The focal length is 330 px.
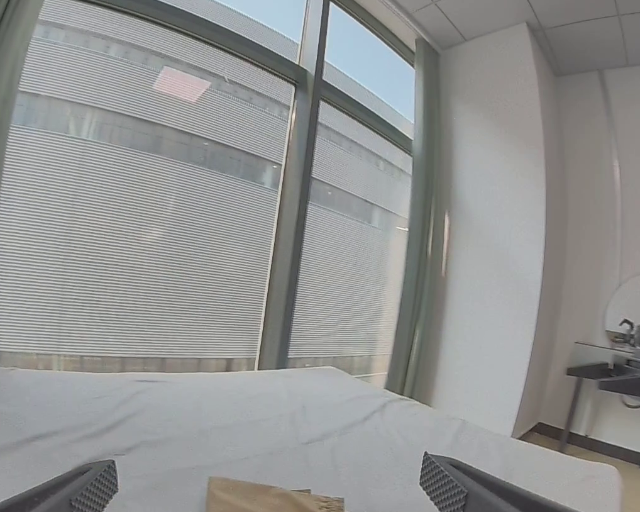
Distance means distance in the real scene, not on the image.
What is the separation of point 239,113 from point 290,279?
0.910 metres

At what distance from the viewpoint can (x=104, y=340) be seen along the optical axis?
1131 mm

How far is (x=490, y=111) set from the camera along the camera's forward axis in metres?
2.192

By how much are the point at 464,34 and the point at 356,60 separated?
1.007m

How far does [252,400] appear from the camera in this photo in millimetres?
1068

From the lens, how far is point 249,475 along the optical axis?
0.590 metres

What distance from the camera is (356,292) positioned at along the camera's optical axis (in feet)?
6.891

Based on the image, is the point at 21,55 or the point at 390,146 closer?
the point at 21,55

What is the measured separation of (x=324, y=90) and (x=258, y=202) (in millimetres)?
856

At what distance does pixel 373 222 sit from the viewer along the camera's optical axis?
222.2cm

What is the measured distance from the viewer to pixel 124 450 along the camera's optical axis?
0.555 metres

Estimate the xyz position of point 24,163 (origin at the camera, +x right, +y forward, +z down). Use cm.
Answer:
(-111.0, 93.2, -40.2)

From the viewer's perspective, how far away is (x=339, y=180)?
202.0 centimetres

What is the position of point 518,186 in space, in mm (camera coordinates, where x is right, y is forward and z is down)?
(1297, 2001, -470)

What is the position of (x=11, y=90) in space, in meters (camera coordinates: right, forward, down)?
(-1.010, 0.758, -0.622)

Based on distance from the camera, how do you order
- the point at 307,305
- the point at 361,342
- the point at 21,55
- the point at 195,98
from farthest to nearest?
the point at 361,342, the point at 307,305, the point at 195,98, the point at 21,55

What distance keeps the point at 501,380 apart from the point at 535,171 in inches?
52.20

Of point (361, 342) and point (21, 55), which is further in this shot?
point (361, 342)

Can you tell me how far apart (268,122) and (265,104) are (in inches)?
4.34

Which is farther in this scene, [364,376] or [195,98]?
[364,376]

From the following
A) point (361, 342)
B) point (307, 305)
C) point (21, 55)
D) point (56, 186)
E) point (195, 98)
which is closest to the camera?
point (21, 55)

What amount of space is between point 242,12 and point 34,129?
129.2cm

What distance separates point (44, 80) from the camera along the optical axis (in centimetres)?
97.2
